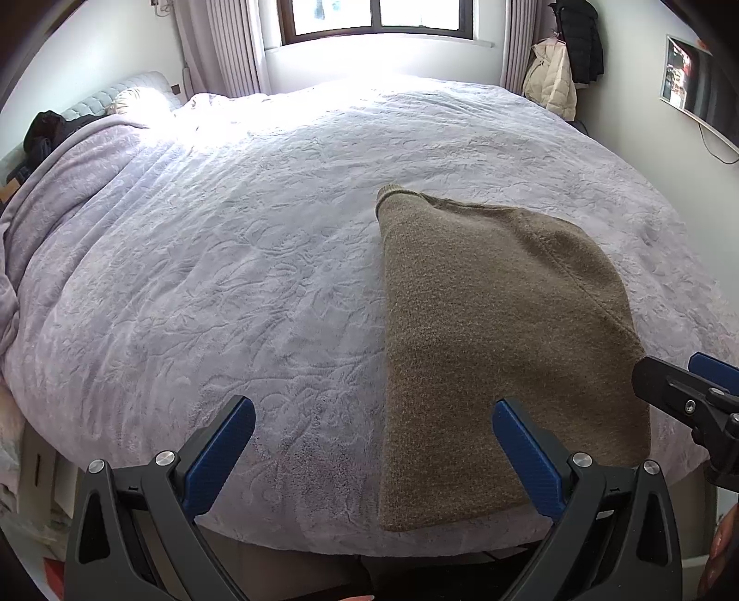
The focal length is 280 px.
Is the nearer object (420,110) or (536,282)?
(536,282)

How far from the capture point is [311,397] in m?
0.19

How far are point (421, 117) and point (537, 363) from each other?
688mm

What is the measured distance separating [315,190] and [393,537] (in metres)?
0.40

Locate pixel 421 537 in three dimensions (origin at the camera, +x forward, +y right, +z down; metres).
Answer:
(0.142, 0.033, 0.142)

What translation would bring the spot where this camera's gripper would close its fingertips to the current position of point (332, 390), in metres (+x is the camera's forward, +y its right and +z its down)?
(0.059, -0.026, 0.015)

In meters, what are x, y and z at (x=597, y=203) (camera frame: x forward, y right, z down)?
(0.329, 0.370, -0.186)

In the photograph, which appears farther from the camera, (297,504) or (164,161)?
(164,161)

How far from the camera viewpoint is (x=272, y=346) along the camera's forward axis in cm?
20.8

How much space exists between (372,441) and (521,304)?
0.12 metres

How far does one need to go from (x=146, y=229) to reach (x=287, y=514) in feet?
1.71

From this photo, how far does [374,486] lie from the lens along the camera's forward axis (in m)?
0.16

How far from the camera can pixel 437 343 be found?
140 millimetres

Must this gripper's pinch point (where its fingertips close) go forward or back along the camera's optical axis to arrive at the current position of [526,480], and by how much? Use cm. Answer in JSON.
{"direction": "back", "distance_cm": 6.0}

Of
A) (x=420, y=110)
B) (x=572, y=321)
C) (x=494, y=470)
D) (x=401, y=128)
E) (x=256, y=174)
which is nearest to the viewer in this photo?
(x=494, y=470)

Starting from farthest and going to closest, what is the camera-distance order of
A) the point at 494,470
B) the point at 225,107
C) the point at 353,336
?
the point at 225,107
the point at 353,336
the point at 494,470

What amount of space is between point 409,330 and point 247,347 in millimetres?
131

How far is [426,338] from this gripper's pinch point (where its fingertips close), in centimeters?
3.9

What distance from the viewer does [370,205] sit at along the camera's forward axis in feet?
1.08

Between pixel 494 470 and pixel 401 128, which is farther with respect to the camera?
pixel 401 128

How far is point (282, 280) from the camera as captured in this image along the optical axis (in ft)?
0.82

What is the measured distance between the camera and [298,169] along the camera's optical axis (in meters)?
0.42

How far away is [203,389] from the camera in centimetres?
18.5

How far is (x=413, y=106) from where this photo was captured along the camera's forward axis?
0.67 m

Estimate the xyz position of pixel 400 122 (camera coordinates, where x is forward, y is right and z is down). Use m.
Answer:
(0.562, 0.071, -0.463)

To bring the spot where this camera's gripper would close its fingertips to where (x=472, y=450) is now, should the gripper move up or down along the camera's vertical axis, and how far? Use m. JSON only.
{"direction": "down", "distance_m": 0.031}

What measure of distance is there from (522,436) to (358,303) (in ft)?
0.56
